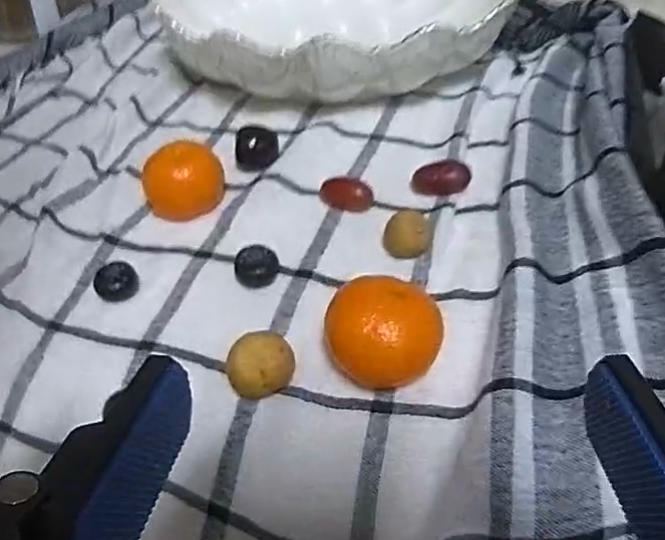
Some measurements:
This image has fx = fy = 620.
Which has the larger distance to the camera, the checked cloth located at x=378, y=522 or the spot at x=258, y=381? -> I think the spot at x=258, y=381.
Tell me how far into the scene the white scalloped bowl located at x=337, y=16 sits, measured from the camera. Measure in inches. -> 20.3 inches or so.
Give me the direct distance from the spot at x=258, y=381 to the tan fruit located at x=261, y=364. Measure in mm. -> Approximately 7 millimetres.
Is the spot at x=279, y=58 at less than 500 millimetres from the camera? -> yes
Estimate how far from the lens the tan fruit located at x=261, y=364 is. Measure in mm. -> Looks like 238 millimetres.
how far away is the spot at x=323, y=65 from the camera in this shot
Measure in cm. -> Looks like 34.6 centimetres.
